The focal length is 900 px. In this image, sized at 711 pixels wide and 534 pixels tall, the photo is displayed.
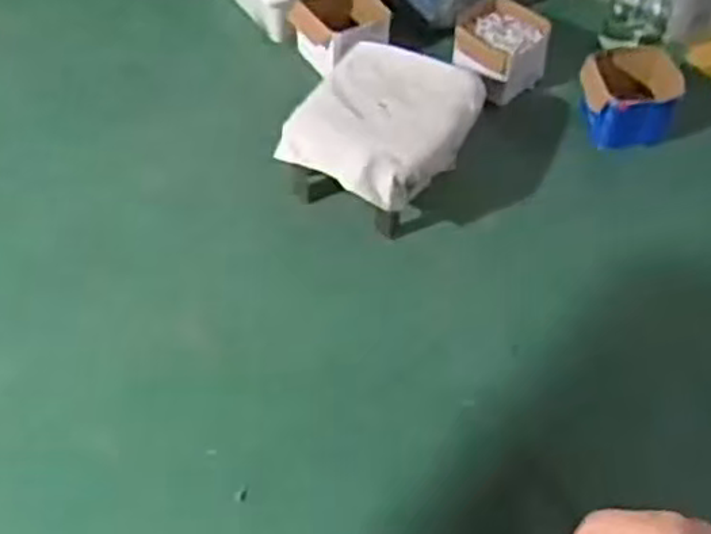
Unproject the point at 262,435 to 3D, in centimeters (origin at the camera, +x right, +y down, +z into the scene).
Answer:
(-12.8, 23.1, 123.3)

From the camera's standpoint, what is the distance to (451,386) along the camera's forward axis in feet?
4.216

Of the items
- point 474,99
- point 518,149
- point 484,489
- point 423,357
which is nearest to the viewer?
point 484,489

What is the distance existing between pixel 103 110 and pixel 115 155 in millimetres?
130

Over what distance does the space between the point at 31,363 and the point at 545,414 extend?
0.769 metres

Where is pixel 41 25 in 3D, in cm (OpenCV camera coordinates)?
(-64.4, -49.5, 184.0)

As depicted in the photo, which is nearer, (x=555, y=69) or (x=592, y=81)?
(x=592, y=81)

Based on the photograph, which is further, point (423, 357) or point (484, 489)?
point (423, 357)

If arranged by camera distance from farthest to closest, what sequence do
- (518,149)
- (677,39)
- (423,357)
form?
(677,39) > (518,149) > (423,357)

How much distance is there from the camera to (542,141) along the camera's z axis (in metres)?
1.620

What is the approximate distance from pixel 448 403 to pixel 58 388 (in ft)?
1.877

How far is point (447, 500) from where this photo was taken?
3.592 ft

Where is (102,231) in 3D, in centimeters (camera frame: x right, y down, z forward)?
(-42.9, -6.1, 152.2)

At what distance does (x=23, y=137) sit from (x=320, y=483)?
0.899 meters

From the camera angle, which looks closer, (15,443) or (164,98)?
(15,443)

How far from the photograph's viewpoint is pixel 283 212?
1.504 metres

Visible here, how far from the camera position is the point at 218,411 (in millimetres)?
1268

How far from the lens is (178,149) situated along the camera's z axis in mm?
1661

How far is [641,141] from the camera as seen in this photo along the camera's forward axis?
1.563 metres

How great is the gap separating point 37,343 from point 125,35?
2.448ft

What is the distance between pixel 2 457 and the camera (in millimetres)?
1244

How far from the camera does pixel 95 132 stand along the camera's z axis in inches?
66.06

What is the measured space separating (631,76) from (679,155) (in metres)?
0.207
